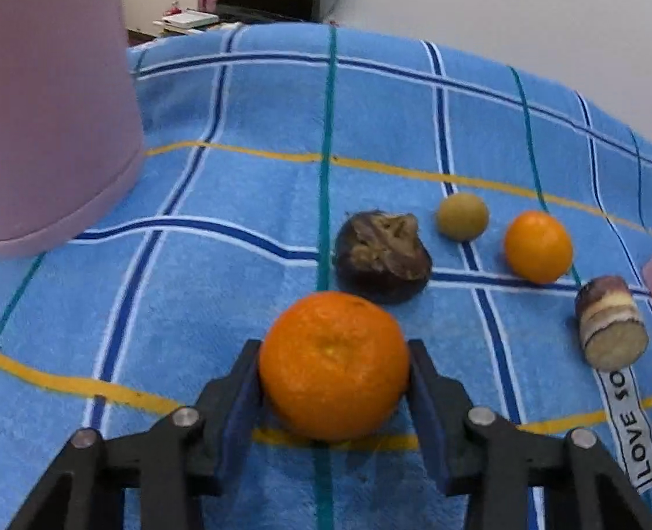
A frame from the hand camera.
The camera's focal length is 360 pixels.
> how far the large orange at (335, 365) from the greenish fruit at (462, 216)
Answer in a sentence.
The greenish fruit at (462, 216) lies at a distance from the large orange at (335, 365) of about 4.7 inches.
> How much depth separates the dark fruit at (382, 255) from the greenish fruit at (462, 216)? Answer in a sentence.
The additional distance from the camera to the greenish fruit at (462, 216), beyond the dark fruit at (382, 255), is 1.4 inches.
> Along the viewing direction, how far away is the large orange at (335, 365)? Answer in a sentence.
The range from the camera to the large orange at (335, 365) is 3.6 inches.
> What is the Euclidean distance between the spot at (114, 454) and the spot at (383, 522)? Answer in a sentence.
The spot at (114, 454) and the spot at (383, 522) sit about 3.3 inches from each other.
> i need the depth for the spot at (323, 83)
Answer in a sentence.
The spot at (323, 83) has a depth from the camera of 8.6 inches.
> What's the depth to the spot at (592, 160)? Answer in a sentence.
The spot at (592, 160) has a depth from the camera of 9.4 inches.
